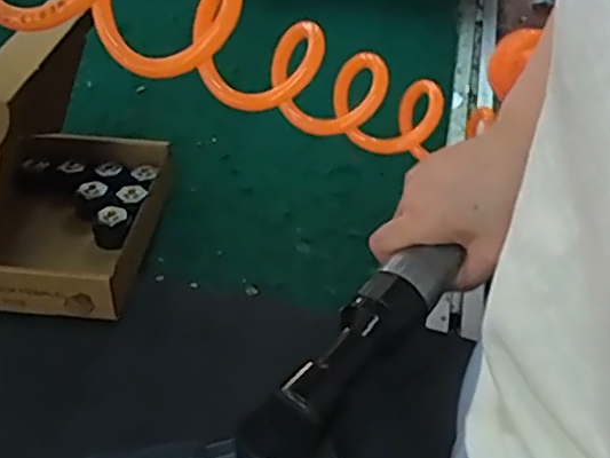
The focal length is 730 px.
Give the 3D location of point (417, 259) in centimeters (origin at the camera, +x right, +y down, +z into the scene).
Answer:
(6.4, 1.7, 42.2)

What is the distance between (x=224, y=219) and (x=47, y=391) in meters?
0.200

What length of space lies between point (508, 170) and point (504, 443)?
0.583 feet

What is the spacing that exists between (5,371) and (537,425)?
351mm

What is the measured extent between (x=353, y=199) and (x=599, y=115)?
414mm

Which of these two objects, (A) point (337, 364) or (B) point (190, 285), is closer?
(A) point (337, 364)

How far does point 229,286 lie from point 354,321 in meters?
0.162

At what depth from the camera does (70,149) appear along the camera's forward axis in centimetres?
60.5

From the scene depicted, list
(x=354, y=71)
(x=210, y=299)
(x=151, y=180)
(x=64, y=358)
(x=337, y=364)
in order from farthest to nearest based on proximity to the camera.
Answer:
(x=151, y=180)
(x=210, y=299)
(x=64, y=358)
(x=354, y=71)
(x=337, y=364)

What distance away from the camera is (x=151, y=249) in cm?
56.5

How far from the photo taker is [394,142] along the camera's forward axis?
0.437m

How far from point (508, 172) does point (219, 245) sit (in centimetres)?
24.3

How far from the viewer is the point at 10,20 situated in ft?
0.813

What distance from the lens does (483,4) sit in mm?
847

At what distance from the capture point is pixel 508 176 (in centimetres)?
41.2

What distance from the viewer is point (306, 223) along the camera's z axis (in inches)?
23.23

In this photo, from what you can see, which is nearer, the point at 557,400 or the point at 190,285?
the point at 557,400

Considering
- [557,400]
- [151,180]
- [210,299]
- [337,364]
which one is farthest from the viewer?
[151,180]

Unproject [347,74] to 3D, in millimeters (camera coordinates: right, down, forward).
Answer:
(25, -91, 428)

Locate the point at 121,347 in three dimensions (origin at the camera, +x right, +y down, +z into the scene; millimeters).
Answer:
(-122, 79, 484)

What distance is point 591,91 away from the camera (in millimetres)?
198

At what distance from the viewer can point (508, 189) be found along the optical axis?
41.0 centimetres

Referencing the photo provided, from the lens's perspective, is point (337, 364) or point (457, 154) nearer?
point (337, 364)
